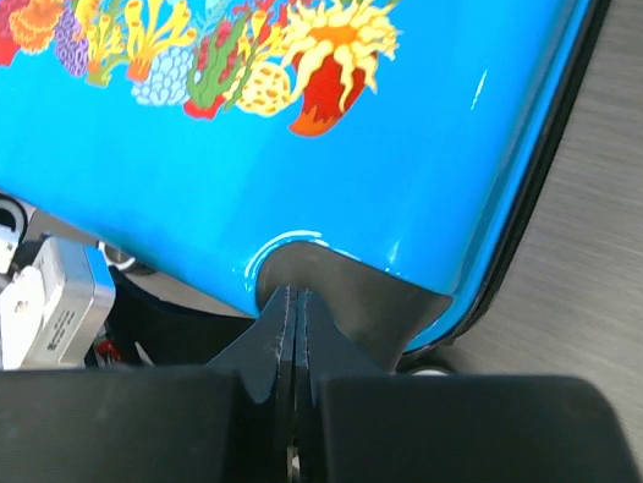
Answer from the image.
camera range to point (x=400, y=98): 20.4 cm
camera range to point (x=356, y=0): 21.8 cm
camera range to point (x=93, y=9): 27.6 cm
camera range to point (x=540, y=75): 20.4 cm
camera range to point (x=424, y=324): 20.5 cm
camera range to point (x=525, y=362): 37.2 cm
